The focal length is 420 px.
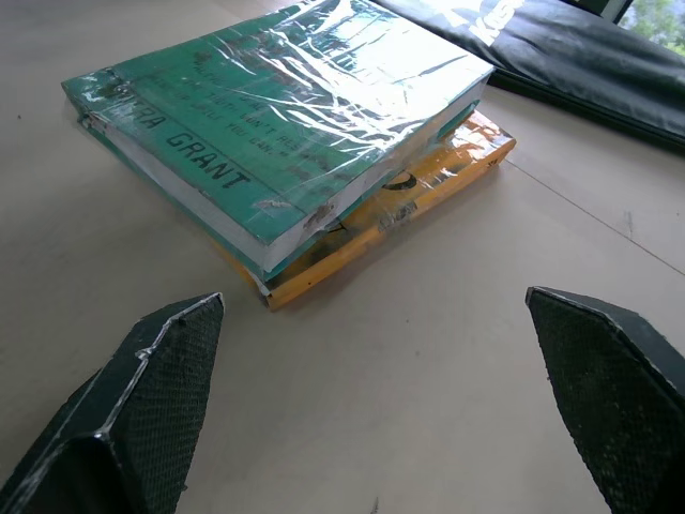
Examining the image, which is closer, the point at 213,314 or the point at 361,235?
the point at 213,314

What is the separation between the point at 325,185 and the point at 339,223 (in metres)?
0.037

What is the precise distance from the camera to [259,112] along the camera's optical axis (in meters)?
0.244

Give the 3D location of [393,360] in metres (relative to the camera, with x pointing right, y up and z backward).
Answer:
(0.030, -0.054, -0.221)

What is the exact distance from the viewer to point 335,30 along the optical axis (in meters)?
0.307

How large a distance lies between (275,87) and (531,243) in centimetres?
19.5

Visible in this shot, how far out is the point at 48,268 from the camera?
22.9cm

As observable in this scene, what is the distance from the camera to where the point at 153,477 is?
65 millimetres

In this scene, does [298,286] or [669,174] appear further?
[669,174]

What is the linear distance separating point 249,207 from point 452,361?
0.431 ft

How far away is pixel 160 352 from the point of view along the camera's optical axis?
0.069m

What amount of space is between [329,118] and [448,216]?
10.4 centimetres

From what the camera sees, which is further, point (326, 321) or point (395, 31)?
point (395, 31)

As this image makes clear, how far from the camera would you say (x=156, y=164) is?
0.712 ft

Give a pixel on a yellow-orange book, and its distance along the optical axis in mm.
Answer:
(396,214), 259 mm

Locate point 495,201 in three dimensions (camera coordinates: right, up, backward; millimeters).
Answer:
(113, 39, -300)

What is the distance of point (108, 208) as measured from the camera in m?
0.259

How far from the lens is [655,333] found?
0.226 feet
